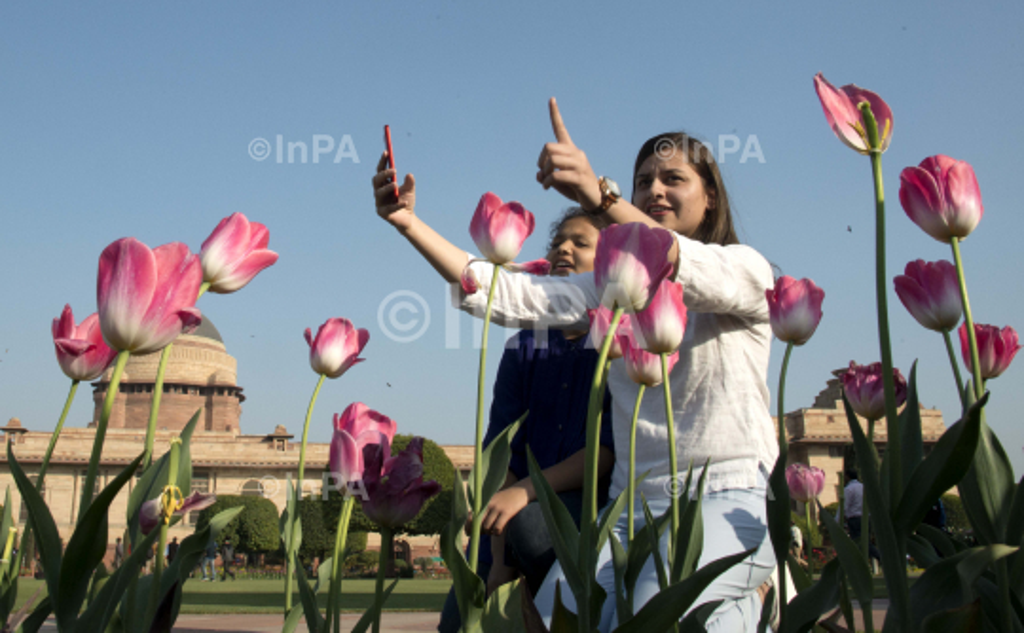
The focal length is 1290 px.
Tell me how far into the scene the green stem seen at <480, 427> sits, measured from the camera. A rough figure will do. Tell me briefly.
113 centimeters.
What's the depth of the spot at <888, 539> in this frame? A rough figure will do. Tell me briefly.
Roughly 100 centimeters from the viewpoint.
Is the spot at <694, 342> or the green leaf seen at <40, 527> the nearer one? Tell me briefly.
Closer: the green leaf seen at <40, 527>
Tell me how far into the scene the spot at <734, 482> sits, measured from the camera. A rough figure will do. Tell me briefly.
The spot at <734, 482> sits about 153 centimeters away.
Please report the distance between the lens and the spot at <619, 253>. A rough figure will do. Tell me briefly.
About 110 centimeters.
